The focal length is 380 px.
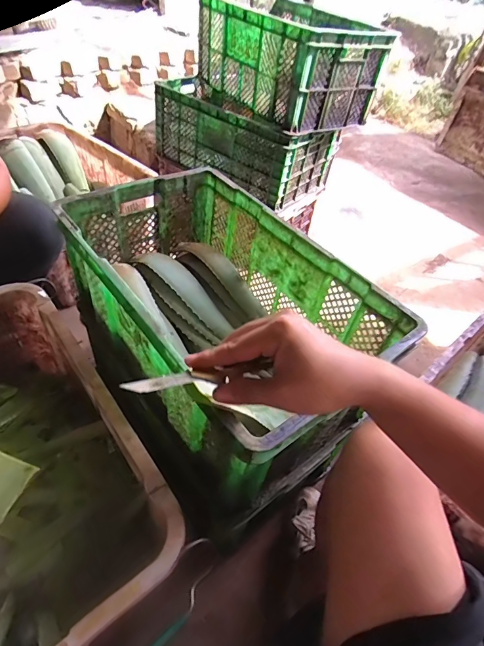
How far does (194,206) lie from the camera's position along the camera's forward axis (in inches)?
39.35

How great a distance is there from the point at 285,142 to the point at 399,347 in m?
0.900

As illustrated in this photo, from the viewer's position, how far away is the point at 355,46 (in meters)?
1.150

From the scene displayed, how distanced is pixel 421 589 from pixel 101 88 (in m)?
2.460

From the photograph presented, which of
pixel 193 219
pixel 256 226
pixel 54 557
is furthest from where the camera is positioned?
pixel 193 219

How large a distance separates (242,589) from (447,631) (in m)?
0.580

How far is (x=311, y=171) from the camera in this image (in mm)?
1544

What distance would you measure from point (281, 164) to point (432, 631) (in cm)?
127.1

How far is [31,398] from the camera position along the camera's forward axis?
31.58 inches

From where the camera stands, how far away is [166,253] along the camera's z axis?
40.67 inches

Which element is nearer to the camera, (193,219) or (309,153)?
(193,219)

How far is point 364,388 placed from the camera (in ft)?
0.974

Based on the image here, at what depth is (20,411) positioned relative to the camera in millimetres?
773

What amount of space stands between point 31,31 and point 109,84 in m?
0.401

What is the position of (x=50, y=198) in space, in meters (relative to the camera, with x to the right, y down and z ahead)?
(-0.715, -0.464, 1.419)

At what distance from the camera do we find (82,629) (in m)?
0.468

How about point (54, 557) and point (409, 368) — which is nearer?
point (54, 557)

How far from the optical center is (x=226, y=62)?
54.94 inches

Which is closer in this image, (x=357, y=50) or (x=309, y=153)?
(x=357, y=50)

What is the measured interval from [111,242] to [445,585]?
86.0 centimetres

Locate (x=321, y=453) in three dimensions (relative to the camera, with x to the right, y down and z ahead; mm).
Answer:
(158, 258, 763)

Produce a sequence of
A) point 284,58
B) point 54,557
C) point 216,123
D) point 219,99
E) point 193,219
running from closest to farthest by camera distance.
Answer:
point 54,557 < point 193,219 < point 284,58 < point 216,123 < point 219,99

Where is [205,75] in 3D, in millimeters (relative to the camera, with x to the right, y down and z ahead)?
(-146, -991, 1523)
